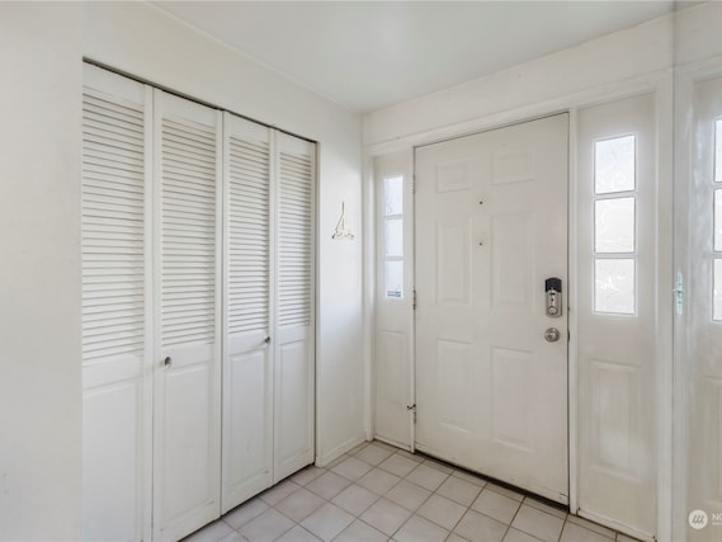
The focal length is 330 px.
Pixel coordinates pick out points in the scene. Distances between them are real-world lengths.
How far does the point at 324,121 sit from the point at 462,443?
2231mm

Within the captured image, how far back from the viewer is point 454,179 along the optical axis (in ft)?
6.70

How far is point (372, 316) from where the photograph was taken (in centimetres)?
241

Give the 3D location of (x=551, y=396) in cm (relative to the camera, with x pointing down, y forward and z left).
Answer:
(67, 170, -101)

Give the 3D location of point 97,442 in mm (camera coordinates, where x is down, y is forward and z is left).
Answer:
(664, 1330, 1018)

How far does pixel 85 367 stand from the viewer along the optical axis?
1294mm

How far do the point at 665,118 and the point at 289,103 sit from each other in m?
1.85

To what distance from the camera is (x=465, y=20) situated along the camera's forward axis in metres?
1.42

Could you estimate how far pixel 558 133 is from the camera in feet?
5.49

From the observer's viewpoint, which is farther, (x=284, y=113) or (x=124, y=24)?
(x=284, y=113)

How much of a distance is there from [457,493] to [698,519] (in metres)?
1.63

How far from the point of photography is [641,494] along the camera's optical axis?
56.8 inches

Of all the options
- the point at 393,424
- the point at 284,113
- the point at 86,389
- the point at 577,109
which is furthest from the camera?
the point at 393,424

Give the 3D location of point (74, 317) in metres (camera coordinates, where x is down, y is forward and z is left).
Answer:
(0.12, 0.91, 0.76)

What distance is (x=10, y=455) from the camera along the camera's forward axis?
810 millimetres

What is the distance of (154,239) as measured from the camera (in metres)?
1.47

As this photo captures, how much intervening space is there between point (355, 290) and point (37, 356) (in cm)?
169

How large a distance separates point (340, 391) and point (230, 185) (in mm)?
1479

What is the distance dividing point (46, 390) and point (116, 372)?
56cm

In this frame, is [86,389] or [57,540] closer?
[57,540]

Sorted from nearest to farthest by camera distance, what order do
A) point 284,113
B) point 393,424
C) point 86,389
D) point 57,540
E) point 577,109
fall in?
1. point 57,540
2. point 86,389
3. point 577,109
4. point 284,113
5. point 393,424

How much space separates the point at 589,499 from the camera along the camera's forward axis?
158 cm

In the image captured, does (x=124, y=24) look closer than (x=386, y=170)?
Yes
